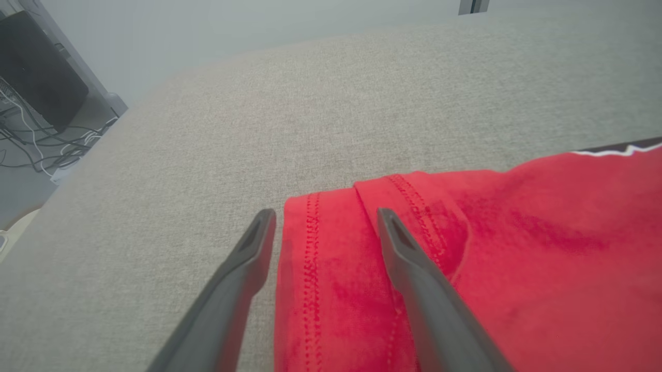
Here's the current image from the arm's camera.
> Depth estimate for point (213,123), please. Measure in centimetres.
around 22.2 centimetres
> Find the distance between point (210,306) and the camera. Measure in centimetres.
around 6.3 centimetres
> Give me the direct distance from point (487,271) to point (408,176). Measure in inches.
around 2.1 inches
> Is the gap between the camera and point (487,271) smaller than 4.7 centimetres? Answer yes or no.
no
